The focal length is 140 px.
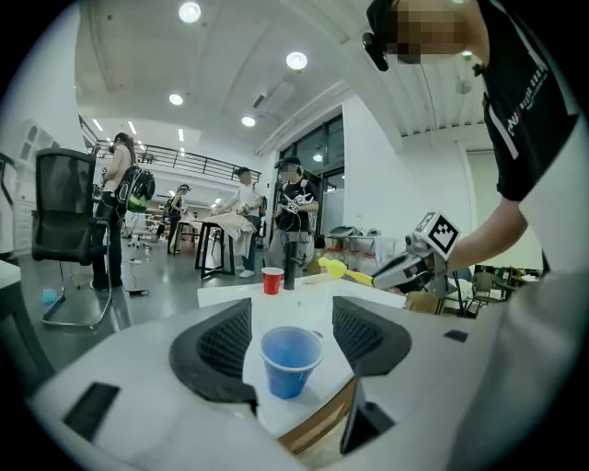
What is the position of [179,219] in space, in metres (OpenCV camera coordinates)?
(-2.432, -0.291, 2.545)

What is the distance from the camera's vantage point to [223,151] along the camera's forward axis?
4847mm

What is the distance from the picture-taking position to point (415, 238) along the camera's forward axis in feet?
0.758

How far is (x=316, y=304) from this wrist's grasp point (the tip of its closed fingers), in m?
0.355

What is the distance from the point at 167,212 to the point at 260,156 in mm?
4828

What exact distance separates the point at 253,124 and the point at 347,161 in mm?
4133

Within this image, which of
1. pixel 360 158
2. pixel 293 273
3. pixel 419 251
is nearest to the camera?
pixel 419 251

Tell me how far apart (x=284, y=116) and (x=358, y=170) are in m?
3.752

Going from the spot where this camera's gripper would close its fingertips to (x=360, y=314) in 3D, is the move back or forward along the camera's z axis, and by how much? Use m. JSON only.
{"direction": "back", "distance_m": 0.047}

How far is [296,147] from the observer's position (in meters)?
4.870

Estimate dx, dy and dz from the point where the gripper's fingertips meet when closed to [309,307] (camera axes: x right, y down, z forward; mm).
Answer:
(47, 176, 281)

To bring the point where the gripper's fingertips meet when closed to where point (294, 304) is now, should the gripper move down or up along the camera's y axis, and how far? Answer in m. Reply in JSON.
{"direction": "down", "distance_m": 0.167}

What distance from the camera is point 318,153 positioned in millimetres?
3980

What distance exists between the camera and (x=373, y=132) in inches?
91.92

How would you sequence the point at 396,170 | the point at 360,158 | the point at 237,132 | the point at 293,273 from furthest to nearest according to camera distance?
the point at 237,132 → the point at 360,158 → the point at 396,170 → the point at 293,273

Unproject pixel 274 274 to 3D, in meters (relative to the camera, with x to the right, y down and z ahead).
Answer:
(-0.052, 0.130, 0.419)

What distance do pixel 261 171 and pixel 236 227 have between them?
5047 mm

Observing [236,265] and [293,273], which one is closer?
[293,273]

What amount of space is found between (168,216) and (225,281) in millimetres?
2220

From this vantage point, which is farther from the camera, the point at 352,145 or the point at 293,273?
the point at 352,145

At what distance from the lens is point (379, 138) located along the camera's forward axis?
2237mm

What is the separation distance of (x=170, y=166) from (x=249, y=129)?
11.255 ft

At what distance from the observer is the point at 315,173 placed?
13.027ft

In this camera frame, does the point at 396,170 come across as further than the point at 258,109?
No

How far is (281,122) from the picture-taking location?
4.592 metres

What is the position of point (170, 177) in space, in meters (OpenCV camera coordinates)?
(-4.339, -2.004, 3.852)

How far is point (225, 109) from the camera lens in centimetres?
371.2
